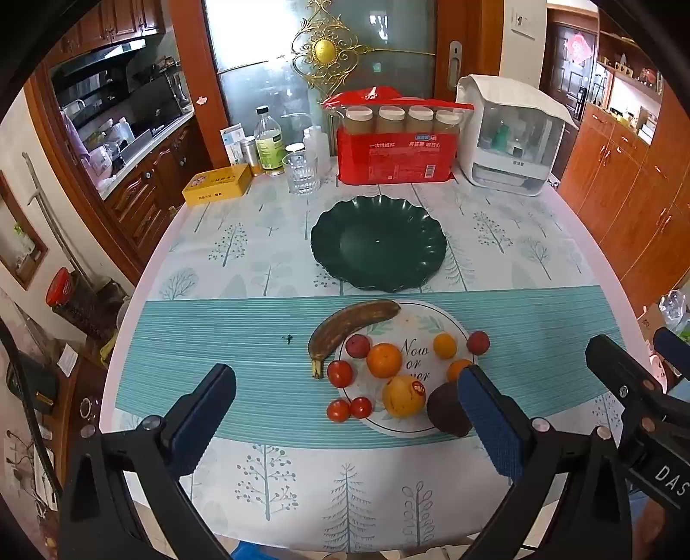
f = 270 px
Question: Say the depth of the surface at (384,275). Measure in millimeters. Answer in a sentence.
Answer: The range from the camera to the surface at (384,275) is 429 millimetres.

Question: Say whether the surface at (475,218) sits closer to the lens than the surface at (192,330) does. Write 1 for yes and 0 for no.
Answer: 0

Question: How far does the surface at (330,127) lie from the point of view of this shot in millimeters? Answer in a sentence.
Answer: The distance from the camera to the surface at (330,127) is 670 millimetres.

Question: Is the surface at (279,186) at less than 350 millimetres from the camera? Write 1 for yes and 0 for no.
Answer: 0

Question: How far off is the surface at (365,157) from whoever took this picture in millimeters? Answer in a sentence.
Answer: The surface at (365,157) lies at roughly 529 millimetres from the camera.

Question: What's the distance to the surface at (227,350) from the camera position in millimeters? Answer in a sentence.
Answer: The distance from the camera to the surface at (227,350) is 371 millimetres.

Question: Can you measure the surface at (365,157) to the surface at (227,350) in millimeters? Answer in a sentence.
Answer: The surface at (365,157) and the surface at (227,350) are 471 millimetres apart.

Question: Estimate how far the surface at (192,330) lies from the surface at (384,275) in the physical scene. Measure in millimeters. Answer in a sentence.
Answer: The distance of the surface at (384,275) from the surface at (192,330) is about 337 millimetres.

